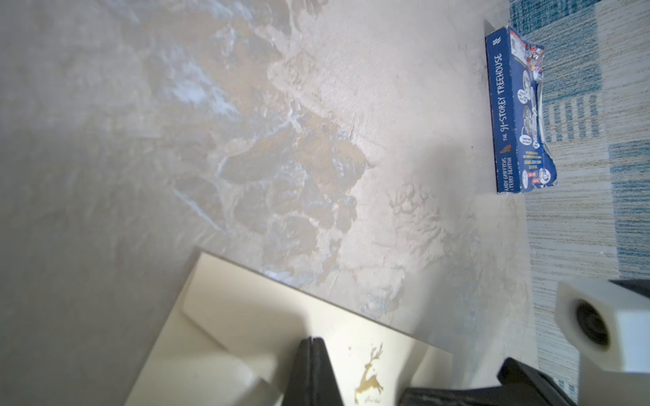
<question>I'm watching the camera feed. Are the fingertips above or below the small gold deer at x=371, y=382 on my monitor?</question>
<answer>In the image, the fingertips are above the small gold deer at x=371, y=382.</answer>
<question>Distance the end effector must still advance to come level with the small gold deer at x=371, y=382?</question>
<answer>The forward distance from the fingertips along the approach axis to the small gold deer at x=371, y=382 is 0.3 inches.</answer>
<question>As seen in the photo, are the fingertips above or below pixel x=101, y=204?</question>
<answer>The fingertips appear below pixel x=101, y=204 in the photo.</answer>
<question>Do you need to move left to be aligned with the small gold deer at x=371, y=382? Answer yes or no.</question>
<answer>no</answer>
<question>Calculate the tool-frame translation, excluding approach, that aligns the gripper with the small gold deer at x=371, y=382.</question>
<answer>The sideways and vertical offset from the gripper's axis to the small gold deer at x=371, y=382 is 1.3 inches to the right and 2.2 inches down.</answer>
